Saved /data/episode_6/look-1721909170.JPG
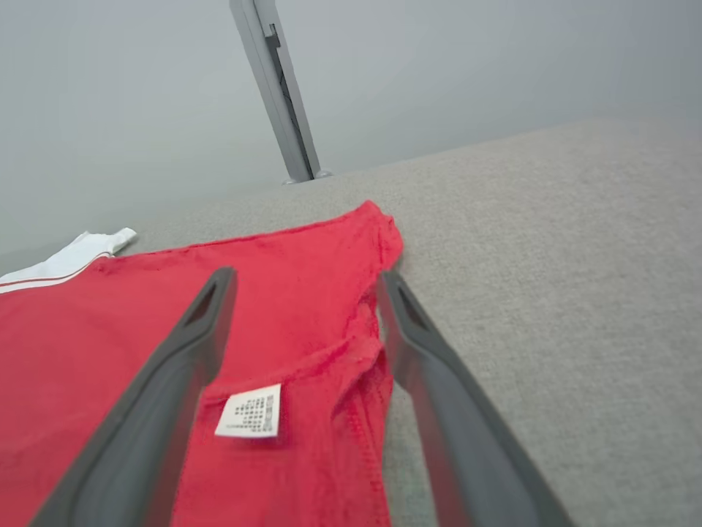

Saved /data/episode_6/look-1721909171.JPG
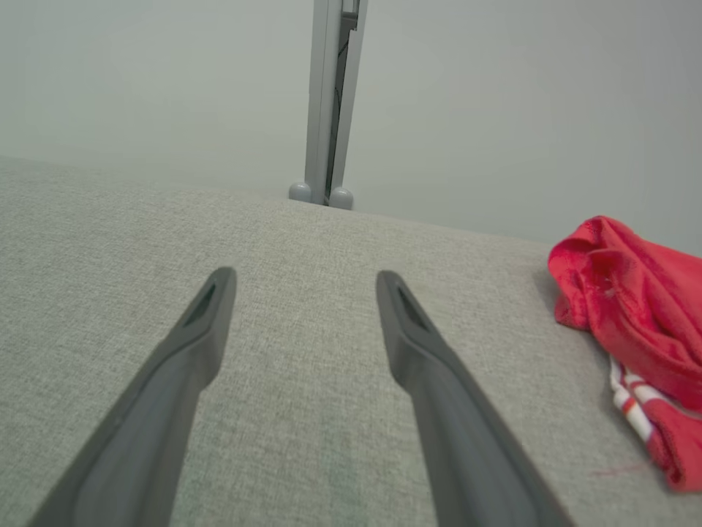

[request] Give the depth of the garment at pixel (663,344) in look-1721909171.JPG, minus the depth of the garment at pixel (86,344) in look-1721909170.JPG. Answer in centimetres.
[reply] -6.5
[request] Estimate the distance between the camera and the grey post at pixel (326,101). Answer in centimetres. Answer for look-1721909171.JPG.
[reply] 51.4
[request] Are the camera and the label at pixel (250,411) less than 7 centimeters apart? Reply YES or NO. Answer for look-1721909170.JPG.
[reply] NO
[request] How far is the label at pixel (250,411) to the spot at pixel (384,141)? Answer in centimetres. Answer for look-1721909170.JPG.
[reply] 58.4
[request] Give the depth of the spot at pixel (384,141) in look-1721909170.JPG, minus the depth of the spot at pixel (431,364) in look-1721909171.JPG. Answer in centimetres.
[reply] 57.2
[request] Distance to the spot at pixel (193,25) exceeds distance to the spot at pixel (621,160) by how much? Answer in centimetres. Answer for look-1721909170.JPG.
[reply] 22.8
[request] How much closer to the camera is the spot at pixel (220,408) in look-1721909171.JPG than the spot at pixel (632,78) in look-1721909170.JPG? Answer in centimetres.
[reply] 44.4
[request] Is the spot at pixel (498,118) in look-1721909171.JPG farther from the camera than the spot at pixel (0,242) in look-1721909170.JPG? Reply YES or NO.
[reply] NO
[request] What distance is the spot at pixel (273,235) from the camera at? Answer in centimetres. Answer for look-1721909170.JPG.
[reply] 29.1
